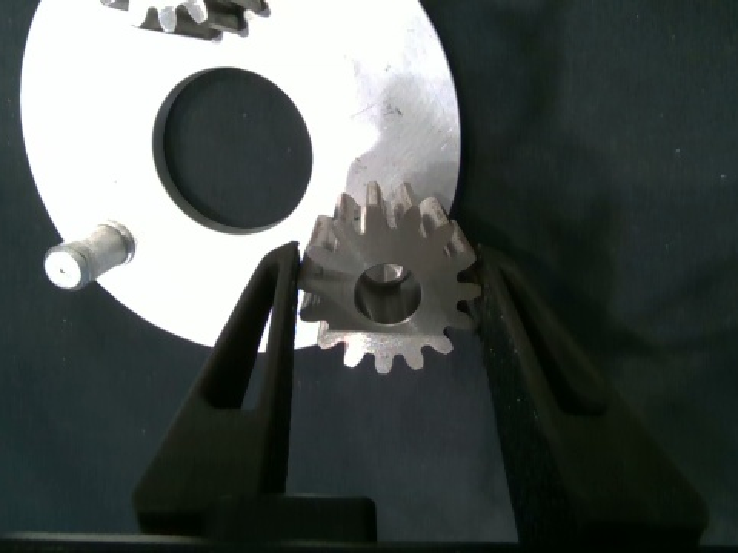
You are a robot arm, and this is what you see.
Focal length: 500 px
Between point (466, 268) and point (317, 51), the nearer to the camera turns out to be point (466, 268).
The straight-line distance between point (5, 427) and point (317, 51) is 20.2 centimetres.
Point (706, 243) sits 15.9 centimetres from the camera.
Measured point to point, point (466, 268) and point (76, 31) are 13.3 centimetres apart.
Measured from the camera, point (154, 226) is 16.2 centimetres away.
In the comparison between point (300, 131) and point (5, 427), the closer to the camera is point (300, 131).
